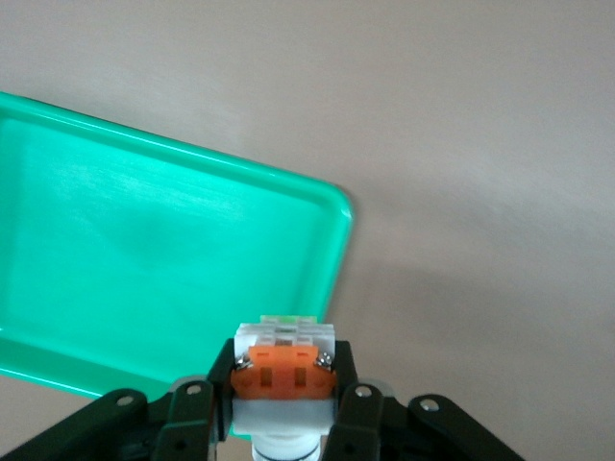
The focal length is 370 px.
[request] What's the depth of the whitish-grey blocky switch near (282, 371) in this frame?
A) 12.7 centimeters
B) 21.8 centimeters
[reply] A
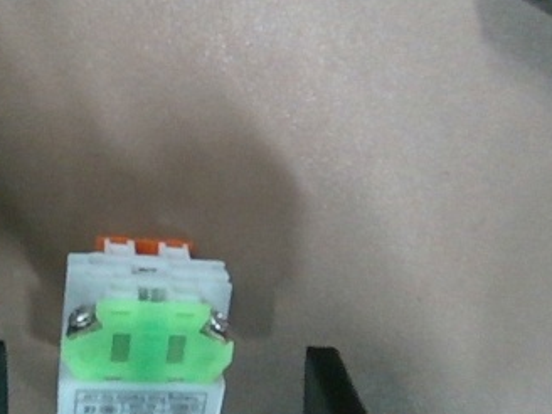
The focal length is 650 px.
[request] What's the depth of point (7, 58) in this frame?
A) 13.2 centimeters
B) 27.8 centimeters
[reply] A
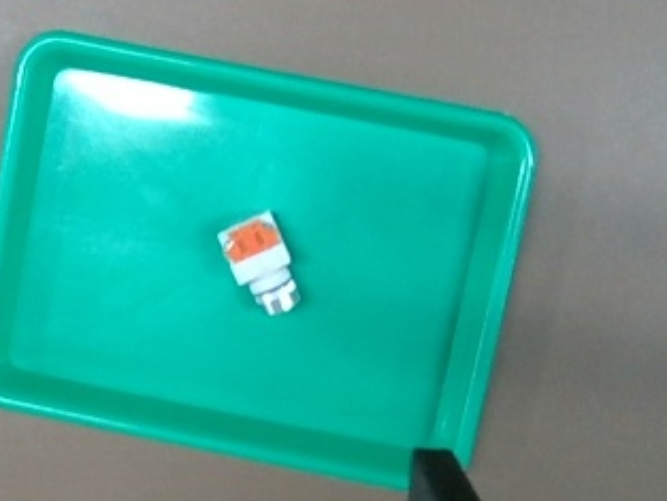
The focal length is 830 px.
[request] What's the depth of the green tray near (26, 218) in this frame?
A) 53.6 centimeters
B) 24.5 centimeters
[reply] A
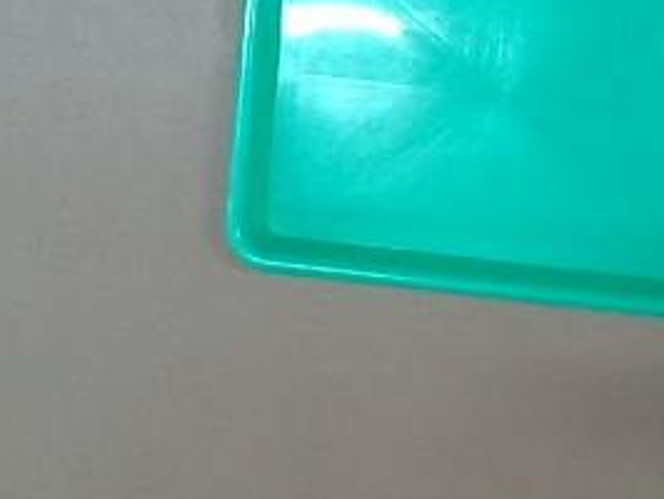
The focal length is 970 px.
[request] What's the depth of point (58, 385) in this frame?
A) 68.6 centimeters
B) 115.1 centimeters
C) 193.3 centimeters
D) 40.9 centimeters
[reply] A
